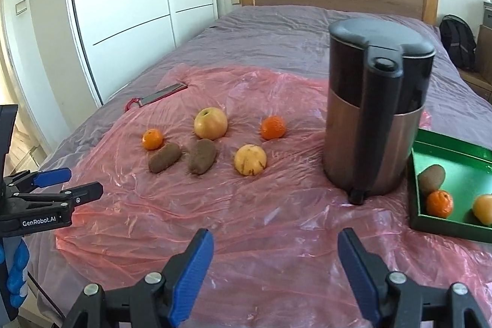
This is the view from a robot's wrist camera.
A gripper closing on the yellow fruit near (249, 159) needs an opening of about 5.3 centimetres.
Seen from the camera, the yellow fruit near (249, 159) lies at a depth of 36.1 centimetres.
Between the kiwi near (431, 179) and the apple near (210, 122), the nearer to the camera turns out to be the kiwi.
